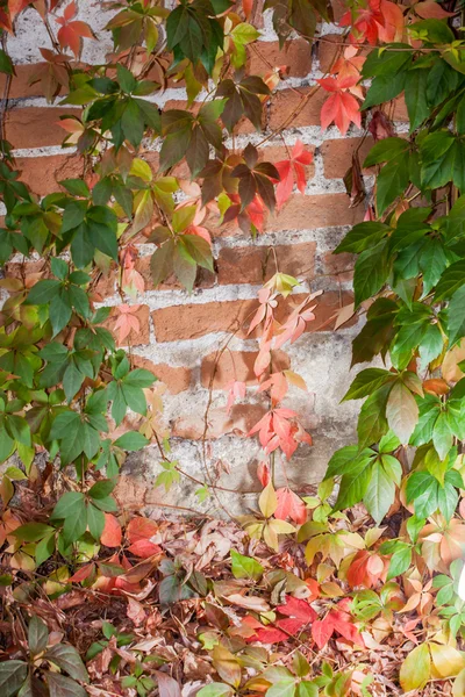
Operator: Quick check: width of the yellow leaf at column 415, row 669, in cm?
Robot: My estimate is 3.6 cm.
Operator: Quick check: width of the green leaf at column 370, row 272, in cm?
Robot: My estimate is 3.7 cm.
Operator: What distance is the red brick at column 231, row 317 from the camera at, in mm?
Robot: About 1301 mm.
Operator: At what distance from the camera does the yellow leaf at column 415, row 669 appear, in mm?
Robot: That's 1148 mm.
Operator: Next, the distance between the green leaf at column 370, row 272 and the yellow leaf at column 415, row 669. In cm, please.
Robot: Best guess: 48.0 cm.
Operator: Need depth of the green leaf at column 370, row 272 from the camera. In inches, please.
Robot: Around 41.6 in.
